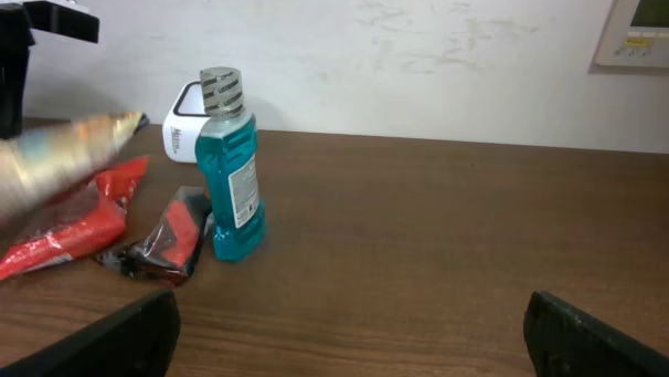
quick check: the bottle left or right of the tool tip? left
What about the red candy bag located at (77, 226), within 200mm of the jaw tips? no
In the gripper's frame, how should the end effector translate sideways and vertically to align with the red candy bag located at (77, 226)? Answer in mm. 248 to the left, then 103 down
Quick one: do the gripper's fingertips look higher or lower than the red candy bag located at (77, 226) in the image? lower
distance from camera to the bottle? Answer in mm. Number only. 287
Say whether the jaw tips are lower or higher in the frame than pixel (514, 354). higher
